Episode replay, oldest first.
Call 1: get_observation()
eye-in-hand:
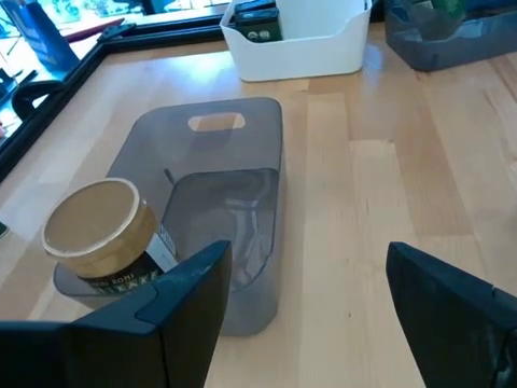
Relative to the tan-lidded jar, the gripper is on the right.
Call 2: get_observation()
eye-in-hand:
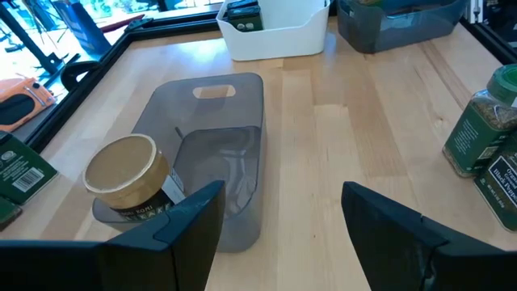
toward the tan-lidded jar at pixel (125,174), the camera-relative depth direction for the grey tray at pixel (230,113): closer
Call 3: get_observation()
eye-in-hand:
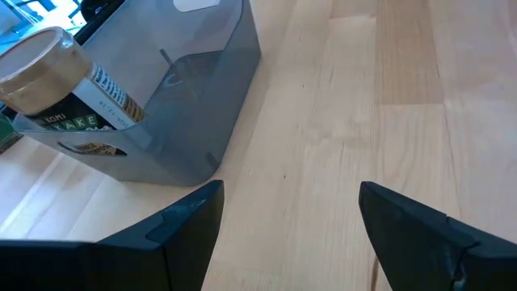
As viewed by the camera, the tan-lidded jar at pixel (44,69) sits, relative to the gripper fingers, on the left.
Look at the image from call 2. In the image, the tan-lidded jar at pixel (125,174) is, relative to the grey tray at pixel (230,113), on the left.
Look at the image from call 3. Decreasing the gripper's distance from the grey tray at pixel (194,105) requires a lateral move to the left.
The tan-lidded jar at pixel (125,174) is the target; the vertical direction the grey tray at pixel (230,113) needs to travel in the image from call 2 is down.
